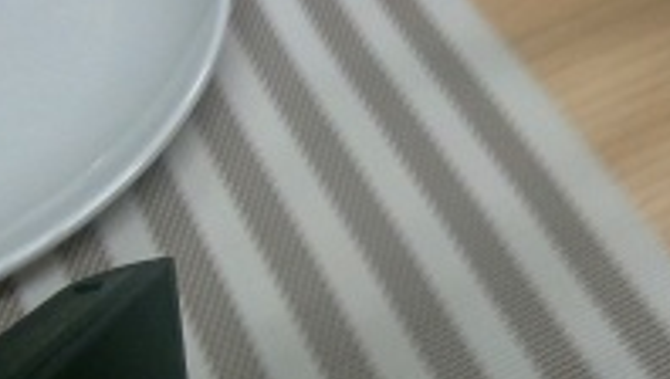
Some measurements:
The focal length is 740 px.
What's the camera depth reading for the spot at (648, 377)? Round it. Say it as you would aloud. Sixteen centimetres
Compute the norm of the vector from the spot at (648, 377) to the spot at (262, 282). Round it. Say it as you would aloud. Ten centimetres
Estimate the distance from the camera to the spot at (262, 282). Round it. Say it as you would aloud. Nineteen centimetres
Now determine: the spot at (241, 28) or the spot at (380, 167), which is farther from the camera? The spot at (241, 28)
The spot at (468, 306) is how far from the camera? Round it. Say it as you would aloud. Eighteen centimetres
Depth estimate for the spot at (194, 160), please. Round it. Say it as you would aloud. Twenty-one centimetres
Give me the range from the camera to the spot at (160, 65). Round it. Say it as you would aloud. Twenty-two centimetres
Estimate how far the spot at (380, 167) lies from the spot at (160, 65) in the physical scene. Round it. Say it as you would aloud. Seven centimetres
